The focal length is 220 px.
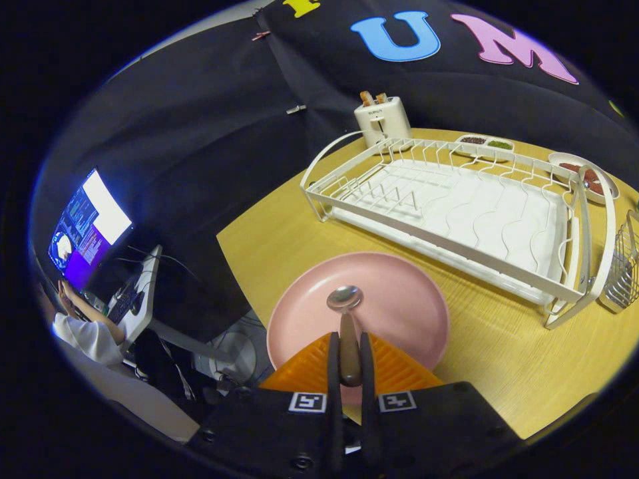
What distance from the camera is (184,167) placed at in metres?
0.755

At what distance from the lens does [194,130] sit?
0.698 metres

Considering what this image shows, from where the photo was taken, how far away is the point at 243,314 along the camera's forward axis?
3.984ft

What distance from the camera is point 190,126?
0.679 m

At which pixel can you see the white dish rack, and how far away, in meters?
[453,206], 0.284 meters

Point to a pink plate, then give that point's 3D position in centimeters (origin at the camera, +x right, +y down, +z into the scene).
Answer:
(387, 303), at (7.5, 8.3, 22.8)

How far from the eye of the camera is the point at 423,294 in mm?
211

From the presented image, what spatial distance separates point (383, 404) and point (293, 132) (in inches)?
44.43

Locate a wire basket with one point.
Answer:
(630,265)

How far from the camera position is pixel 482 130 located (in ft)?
1.574

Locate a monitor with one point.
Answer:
(87, 229)

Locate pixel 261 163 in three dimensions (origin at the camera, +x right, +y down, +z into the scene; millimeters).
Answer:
(-278, -397, 932)

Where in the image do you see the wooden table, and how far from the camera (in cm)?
(506, 359), 11.3 cm

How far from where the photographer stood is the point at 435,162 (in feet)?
1.328

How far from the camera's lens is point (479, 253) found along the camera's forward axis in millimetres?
153

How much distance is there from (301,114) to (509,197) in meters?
1.014

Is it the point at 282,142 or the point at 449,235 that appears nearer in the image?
the point at 449,235

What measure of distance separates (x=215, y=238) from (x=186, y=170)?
39.1cm

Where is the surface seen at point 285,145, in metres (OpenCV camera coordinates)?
(-0.180, -0.519, 0.960)

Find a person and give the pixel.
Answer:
(87, 328)

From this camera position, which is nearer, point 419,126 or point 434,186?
point 434,186

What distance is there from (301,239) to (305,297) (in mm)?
143

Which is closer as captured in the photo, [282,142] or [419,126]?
[419,126]
